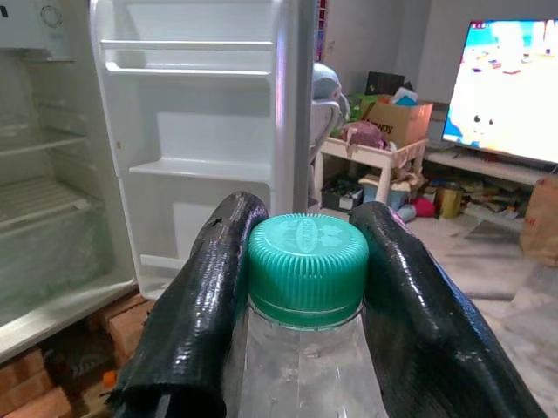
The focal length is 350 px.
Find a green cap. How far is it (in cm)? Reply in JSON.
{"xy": [307, 259], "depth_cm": 7.5}
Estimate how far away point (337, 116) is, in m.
1.060
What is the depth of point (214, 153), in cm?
75.2
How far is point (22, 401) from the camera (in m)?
0.832
